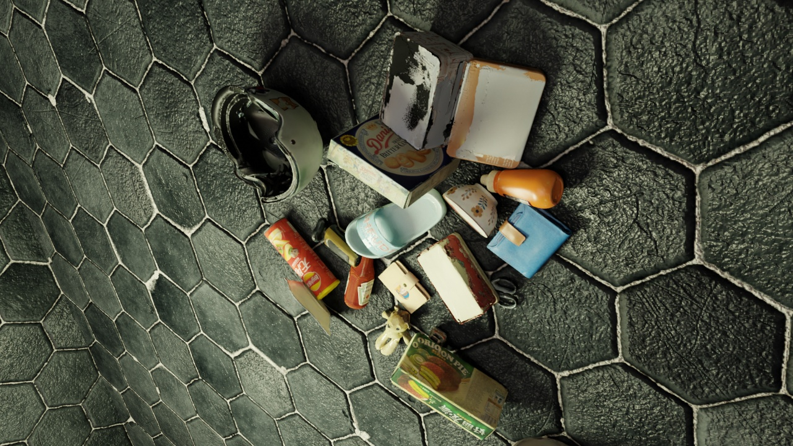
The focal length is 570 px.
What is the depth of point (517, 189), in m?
0.961
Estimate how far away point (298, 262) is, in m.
1.369
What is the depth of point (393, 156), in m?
1.016
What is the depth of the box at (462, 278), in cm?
113.9
